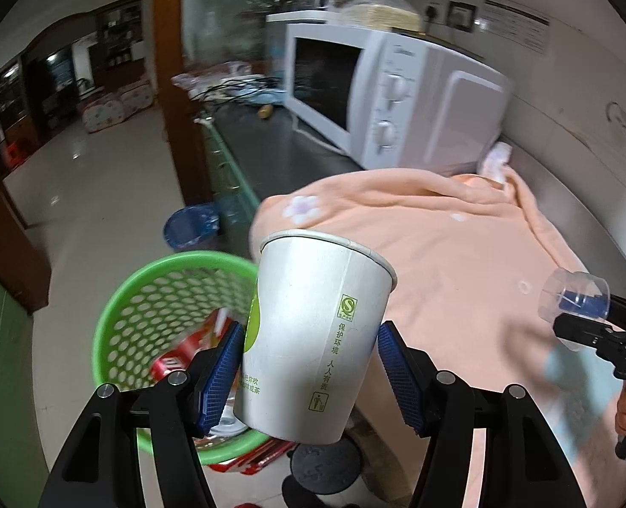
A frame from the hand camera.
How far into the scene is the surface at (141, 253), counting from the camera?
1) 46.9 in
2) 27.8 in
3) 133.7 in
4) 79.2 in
1
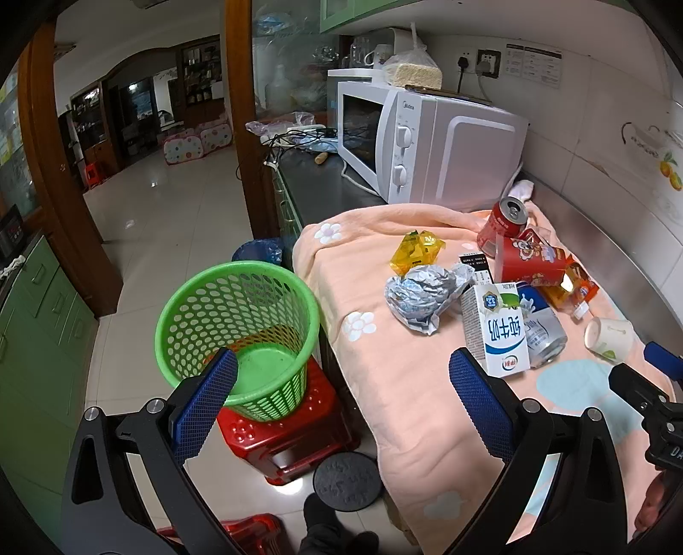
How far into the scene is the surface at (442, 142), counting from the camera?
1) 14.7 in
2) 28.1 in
1
